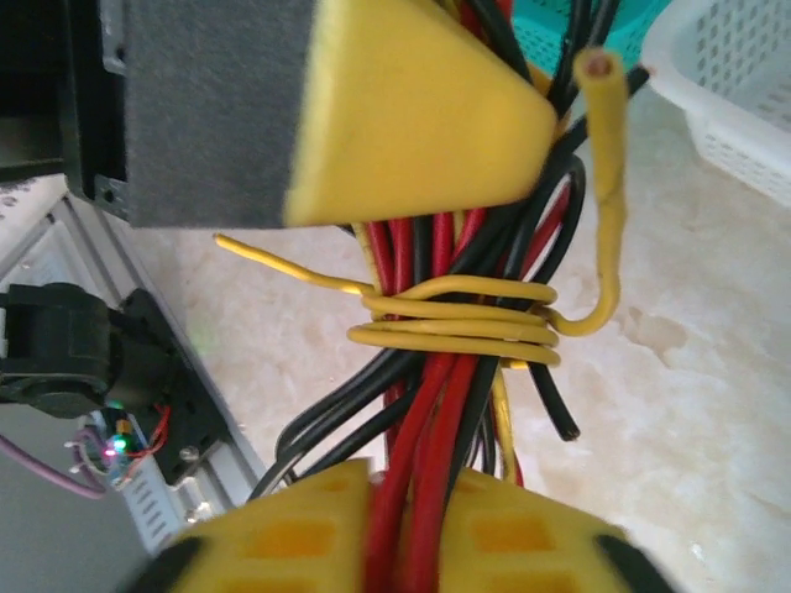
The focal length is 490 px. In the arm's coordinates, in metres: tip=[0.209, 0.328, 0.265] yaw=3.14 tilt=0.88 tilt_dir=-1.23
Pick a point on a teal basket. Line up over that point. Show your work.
Teal basket: at (539, 19)
Going straight down, the gripper lands at: (542, 483)
Error right in the image ~ 0.040 m
Error up in the image ~ 0.265 m
Image right, in the arm's axes = (cos(yaw), sin(yaw)) = (cos(3.14), sin(3.14)) = (-1.000, 0.002)
Image up, in the arm's axes = (-sin(yaw), cos(yaw)) = (-0.002, -1.000)
Move = error right * image right + error up * image up = 0.040 * (-1.000, 0.002) + 0.265 * (-0.002, -1.000) = (-0.041, -0.265) m
Target = tip + move = (0.209, 0.328) + (-0.041, -0.265) = (0.168, 0.063) m
Distance to move = sqrt((-0.041)**2 + (-0.265)**2) = 0.268 m
Already lined up (within 0.02 m)? 0.268 >= 0.02, so no
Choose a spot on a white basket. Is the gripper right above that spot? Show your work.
White basket: at (718, 54)
Going straight down, the gripper lands at: (542, 483)
Error right in the image ~ 0.139 m
Error up in the image ~ 0.243 m
Image right, in the arm's axes = (cos(yaw), sin(yaw)) = (cos(3.14), sin(3.14)) = (-1.000, 0.002)
Image up, in the arm's axes = (-sin(yaw), cos(yaw)) = (-0.002, -1.000)
Move = error right * image right + error up * image up = 0.139 * (-1.000, 0.002) + 0.243 * (-0.002, -1.000) = (-0.139, -0.243) m
Target = tip + move = (0.209, 0.328) + (-0.139, -0.243) = (0.070, 0.085) m
Distance to move = sqrt((-0.139)**2 + (-0.243)**2) = 0.280 m
Lined up (within 0.02 m)? 0.280 >= 0.02, so no
